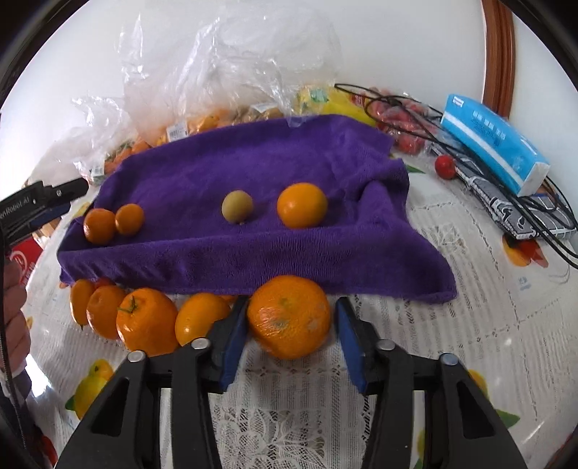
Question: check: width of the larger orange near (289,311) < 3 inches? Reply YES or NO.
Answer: YES

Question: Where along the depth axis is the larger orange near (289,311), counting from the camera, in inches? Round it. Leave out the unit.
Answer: 4

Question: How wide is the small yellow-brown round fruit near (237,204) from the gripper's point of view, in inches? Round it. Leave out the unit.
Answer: 1

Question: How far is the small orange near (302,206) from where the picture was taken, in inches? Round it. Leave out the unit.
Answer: 6

